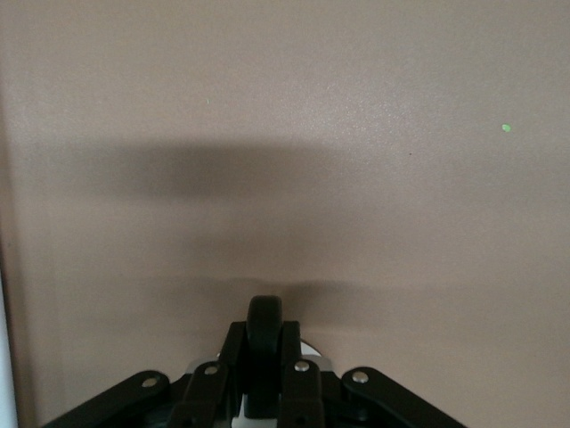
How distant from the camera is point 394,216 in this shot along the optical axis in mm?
195

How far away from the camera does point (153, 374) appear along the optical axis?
11.2 centimetres

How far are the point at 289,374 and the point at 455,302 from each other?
0.134 m

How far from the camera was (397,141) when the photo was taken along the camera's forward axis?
0.187m

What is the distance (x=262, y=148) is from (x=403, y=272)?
0.108 metres

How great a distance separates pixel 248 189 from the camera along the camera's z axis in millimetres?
194

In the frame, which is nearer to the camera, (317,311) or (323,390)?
(323,390)

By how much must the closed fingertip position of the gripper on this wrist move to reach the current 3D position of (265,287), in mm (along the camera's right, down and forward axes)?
(-2, -17, 40)

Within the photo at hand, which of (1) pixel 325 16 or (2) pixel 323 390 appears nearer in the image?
(2) pixel 323 390

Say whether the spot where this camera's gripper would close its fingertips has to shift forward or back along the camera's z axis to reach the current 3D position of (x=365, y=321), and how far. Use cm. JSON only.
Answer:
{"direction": "forward", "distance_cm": 4.3}

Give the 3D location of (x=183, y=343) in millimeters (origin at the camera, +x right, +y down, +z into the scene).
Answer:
(-64, 79, 212)

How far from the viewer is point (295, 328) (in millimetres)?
151

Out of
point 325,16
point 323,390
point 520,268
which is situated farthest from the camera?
point 520,268

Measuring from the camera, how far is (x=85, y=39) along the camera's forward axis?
181 millimetres

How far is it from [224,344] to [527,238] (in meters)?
0.177

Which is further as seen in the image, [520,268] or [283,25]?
[520,268]

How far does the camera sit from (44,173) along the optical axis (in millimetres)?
194

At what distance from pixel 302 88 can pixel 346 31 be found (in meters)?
0.036

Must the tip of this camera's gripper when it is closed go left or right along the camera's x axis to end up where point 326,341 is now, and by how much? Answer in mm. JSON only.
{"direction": "right", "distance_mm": 35}

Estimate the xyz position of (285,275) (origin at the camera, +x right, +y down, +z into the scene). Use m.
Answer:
(-0.001, 0.035, 0.203)

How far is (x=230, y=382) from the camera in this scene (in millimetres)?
116

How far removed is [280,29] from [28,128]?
0.149 m

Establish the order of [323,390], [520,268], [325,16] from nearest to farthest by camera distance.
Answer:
1. [323,390]
2. [325,16]
3. [520,268]

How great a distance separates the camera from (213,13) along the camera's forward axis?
6.97 inches

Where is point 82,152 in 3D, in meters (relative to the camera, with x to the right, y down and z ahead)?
(-0.115, -0.035, 0.192)

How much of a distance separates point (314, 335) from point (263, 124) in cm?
12.8

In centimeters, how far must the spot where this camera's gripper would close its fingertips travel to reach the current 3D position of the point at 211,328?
5.9
